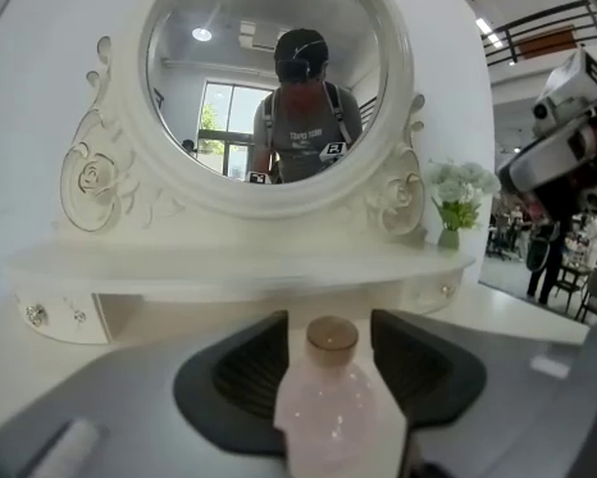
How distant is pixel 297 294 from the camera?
0.729ft

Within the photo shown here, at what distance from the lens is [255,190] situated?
0.284 m

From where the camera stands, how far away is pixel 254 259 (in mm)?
267

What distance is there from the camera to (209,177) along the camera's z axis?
0.859 feet

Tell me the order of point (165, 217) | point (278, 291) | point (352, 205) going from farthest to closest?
1. point (352, 205)
2. point (165, 217)
3. point (278, 291)

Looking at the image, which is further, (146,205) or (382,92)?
(382,92)

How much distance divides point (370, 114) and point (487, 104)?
73.7 centimetres

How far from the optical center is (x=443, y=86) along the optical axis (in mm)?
353

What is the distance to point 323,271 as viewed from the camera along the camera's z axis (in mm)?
243

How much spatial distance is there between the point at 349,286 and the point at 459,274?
21.3 cm

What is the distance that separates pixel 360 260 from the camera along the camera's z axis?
27.9 centimetres

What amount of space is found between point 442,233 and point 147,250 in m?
0.561

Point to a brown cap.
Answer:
(332,336)

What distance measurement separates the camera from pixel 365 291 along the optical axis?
0.837ft

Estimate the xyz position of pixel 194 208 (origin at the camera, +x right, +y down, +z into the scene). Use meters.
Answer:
(-0.153, -0.042, 0.267)

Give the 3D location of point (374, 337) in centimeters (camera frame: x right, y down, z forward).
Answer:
(3.7, 5.1, 8.9)

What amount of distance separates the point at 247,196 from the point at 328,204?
13.0cm

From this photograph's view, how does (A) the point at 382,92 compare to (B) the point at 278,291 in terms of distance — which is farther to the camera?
(A) the point at 382,92
